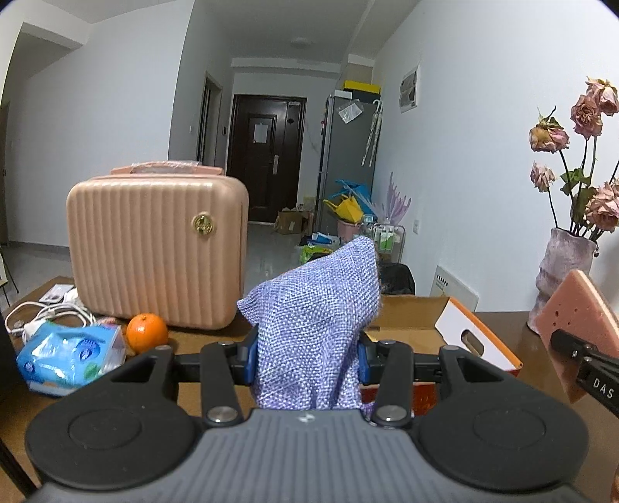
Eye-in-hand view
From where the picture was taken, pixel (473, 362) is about 0.08 m away.
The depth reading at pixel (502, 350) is 0.33 m.
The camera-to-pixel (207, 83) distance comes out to 2.94 m.
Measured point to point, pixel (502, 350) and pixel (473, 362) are 0.34 m apart.
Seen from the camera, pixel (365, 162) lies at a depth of 2.84 m.
